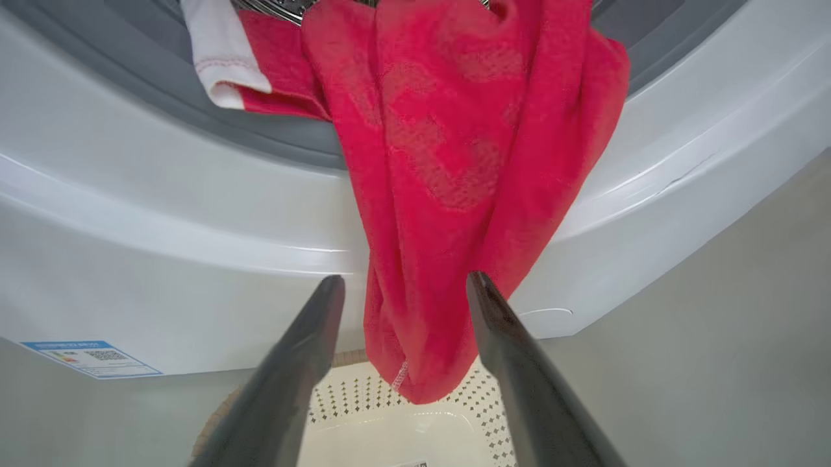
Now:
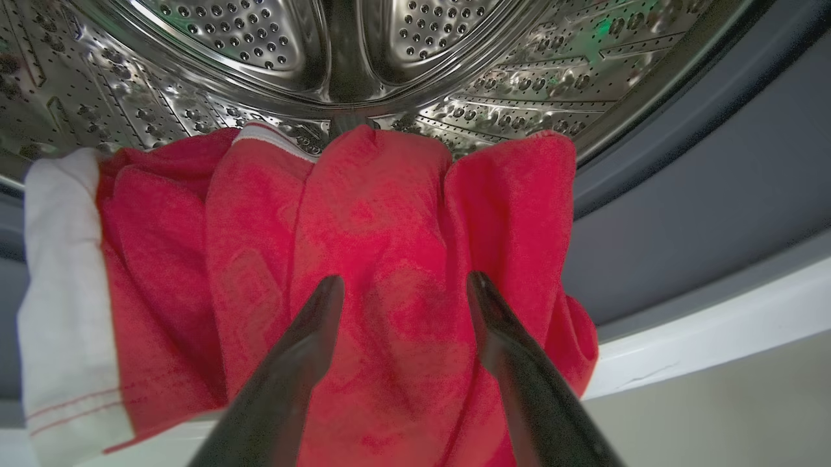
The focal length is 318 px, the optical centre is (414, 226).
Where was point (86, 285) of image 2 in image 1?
[232, 20]
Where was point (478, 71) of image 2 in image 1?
out of view
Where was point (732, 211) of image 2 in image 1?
out of view
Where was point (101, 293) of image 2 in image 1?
[242, 27]
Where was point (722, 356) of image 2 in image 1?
[759, 113]
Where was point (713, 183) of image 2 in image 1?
out of view
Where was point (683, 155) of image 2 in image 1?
out of view
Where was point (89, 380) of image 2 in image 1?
[240, 55]
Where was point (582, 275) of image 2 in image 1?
[616, 16]
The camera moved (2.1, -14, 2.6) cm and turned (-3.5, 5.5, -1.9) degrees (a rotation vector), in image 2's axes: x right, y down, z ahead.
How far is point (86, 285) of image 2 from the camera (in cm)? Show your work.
Match in image 1: (232, 20)
Lens distortion: too large to triangulate
Estimated depth ≈ 11.4 cm
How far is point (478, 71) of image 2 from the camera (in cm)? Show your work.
Match in image 1: out of view, so can't triangulate
Estimated depth ≈ 35.3 cm
